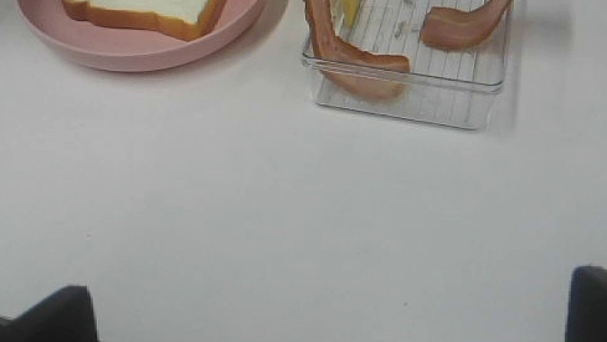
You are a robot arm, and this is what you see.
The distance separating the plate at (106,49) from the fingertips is 0.405 m.
